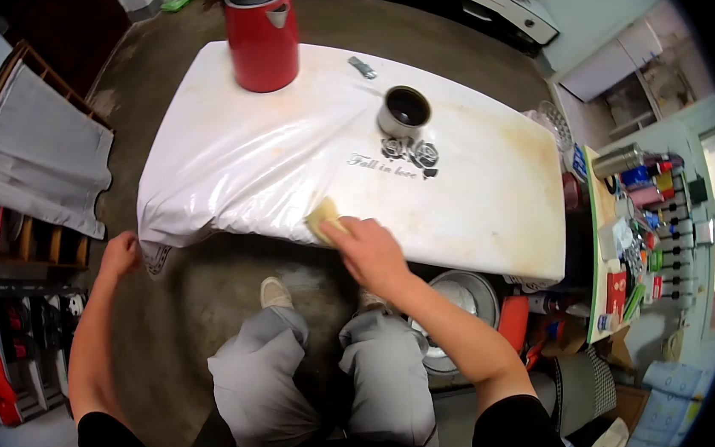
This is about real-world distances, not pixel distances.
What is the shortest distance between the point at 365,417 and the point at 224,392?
0.25 meters

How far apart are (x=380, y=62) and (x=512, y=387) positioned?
27.10 inches

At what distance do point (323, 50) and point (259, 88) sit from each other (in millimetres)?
187

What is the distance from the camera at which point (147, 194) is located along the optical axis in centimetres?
40.6

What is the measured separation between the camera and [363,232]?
415 mm

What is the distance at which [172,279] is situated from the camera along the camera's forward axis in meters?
0.80

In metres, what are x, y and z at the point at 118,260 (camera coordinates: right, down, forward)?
(-0.433, 0.064, 0.329)

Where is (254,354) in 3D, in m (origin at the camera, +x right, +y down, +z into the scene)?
(-0.165, 0.213, 0.366)

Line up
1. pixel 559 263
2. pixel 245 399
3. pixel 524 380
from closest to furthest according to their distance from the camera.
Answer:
pixel 524 380 → pixel 245 399 → pixel 559 263

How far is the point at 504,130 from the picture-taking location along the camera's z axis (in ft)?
1.91

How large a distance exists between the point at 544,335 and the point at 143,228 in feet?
4.71

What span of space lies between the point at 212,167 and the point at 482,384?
0.60 m

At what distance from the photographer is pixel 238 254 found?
0.86m

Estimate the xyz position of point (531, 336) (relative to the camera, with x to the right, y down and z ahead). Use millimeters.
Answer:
(835, 519, 965)

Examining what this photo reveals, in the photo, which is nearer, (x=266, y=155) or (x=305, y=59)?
(x=266, y=155)

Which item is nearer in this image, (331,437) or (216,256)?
(331,437)

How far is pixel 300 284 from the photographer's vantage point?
2.852ft

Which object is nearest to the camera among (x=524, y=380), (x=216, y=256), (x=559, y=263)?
(x=524, y=380)

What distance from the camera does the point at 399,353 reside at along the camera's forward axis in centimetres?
38.1

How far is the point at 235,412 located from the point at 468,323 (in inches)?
15.73

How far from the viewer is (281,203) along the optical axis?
0.45 meters

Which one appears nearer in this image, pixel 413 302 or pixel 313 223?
pixel 413 302

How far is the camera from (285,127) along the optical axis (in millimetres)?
470
